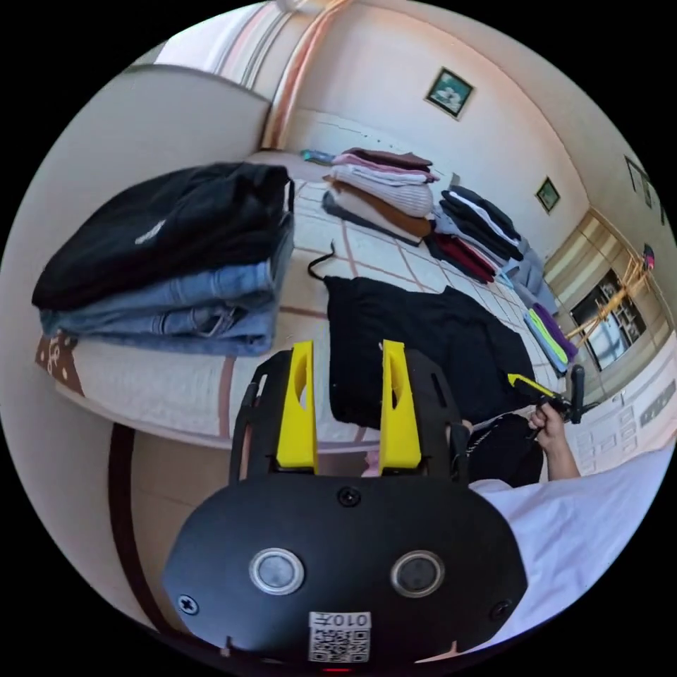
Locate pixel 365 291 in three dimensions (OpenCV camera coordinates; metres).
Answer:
(0.047, -0.102, 0.365)

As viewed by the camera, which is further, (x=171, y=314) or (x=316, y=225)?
(x=316, y=225)

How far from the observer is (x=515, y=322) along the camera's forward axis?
0.819m

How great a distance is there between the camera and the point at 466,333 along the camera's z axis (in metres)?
0.482

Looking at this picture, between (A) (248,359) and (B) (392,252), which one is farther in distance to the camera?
(B) (392,252)

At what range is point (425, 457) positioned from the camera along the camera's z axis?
0.062m

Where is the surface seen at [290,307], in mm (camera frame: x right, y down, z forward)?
(-90, -68, 341)

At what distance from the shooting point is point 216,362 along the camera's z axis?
9.82 inches

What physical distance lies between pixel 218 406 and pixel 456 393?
0.448 meters

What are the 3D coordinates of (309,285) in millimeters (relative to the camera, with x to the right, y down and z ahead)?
(-65, -123, 392)

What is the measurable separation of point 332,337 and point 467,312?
18.45 inches

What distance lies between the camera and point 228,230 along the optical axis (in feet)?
0.498

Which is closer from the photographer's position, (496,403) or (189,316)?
(189,316)

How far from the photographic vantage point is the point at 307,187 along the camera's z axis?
2.693ft

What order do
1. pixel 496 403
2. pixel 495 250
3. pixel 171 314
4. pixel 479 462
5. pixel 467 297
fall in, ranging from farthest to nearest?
pixel 495 250
pixel 467 297
pixel 496 403
pixel 479 462
pixel 171 314

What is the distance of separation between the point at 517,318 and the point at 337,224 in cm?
111.7

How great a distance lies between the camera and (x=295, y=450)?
2.57 inches

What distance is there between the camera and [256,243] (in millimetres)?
170

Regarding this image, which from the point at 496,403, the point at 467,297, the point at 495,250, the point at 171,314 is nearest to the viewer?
the point at 171,314

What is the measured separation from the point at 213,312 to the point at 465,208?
37.34 inches

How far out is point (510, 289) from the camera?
121.2 centimetres

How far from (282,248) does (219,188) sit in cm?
13.6

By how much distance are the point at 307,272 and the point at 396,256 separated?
379 mm
